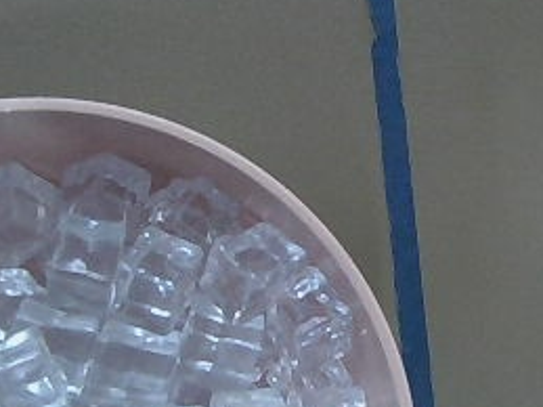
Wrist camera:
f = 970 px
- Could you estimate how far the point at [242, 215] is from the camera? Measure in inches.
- 12.2 inches
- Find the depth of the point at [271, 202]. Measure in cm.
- 27.2 centimetres
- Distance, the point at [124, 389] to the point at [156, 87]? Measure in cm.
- 11.3 centimetres
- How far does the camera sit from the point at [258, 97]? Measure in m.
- 0.355 metres
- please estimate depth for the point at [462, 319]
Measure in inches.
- 13.9 inches
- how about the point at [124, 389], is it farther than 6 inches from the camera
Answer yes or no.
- Yes
